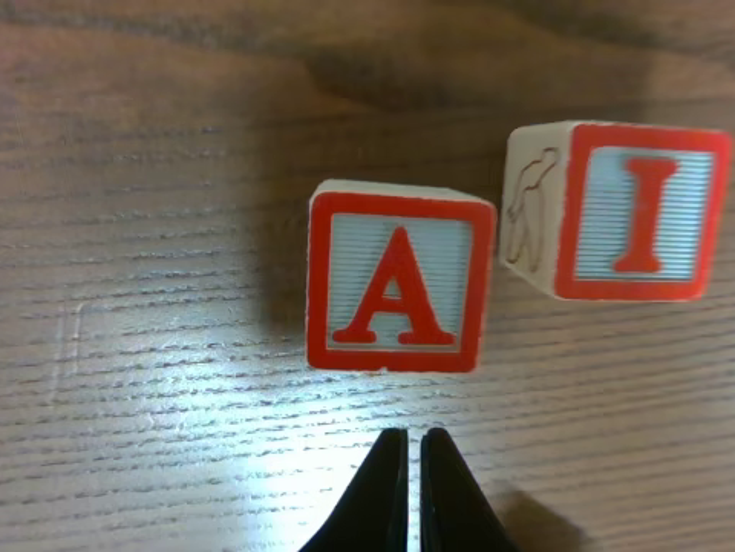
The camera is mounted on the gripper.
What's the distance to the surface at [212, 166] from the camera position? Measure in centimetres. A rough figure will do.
Its depth is about 11 centimetres.
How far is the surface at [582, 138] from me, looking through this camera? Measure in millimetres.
Around 78 millimetres.
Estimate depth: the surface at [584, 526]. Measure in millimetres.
Looks like 134 millimetres.
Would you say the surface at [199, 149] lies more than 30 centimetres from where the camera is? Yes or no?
no
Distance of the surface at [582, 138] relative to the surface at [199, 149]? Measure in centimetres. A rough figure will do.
Estimated: 7 centimetres.
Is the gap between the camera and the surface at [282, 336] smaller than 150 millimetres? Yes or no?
yes
